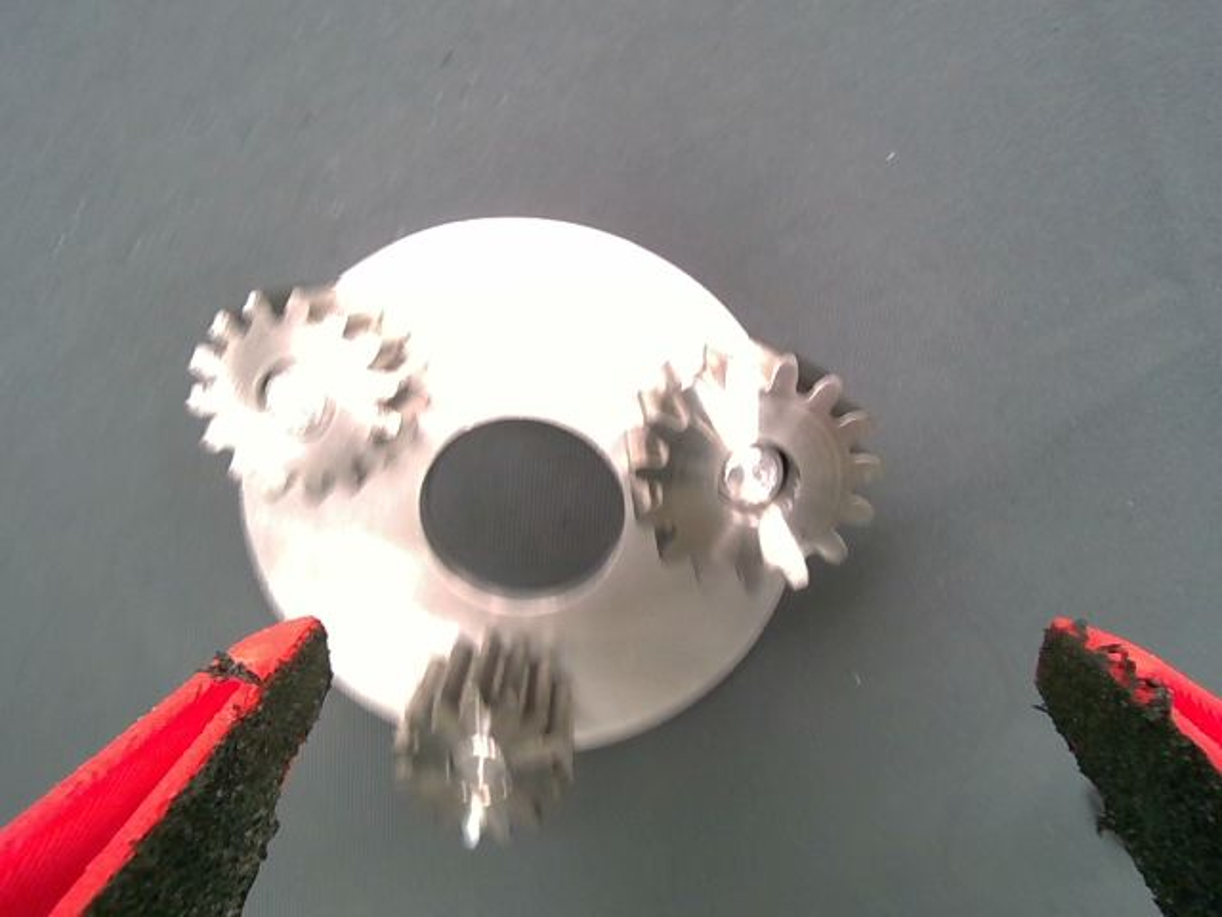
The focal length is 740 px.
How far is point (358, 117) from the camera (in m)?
0.163
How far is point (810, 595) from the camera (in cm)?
19.7
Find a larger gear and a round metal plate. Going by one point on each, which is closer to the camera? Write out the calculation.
Larger gear: at (755, 480), depth ≈ 14.8 cm
Round metal plate: at (537, 308), depth ≈ 16.9 cm
Comparison: 14.8 < 16.9
Closer: larger gear
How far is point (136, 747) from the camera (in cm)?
6.8
